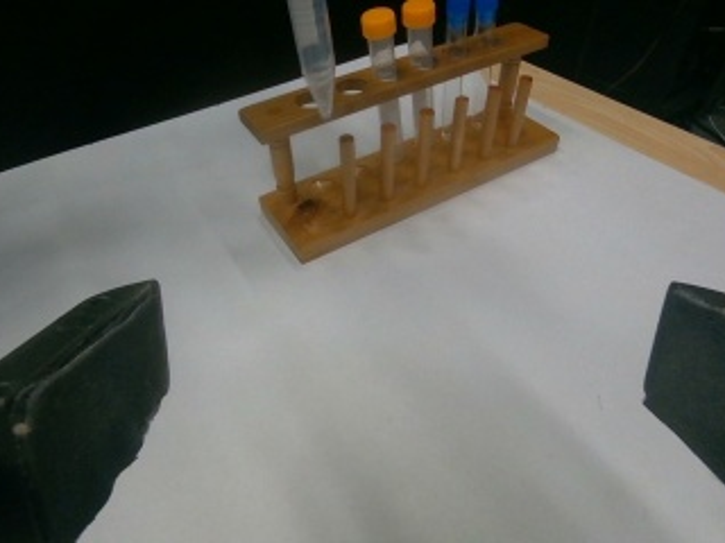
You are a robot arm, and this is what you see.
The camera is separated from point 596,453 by 23.6cm.
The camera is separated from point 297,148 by 43.0cm.
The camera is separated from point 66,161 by 42.4cm.
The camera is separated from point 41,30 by 83.8cm.
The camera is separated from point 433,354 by 27.8cm.
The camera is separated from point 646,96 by 143.1cm.
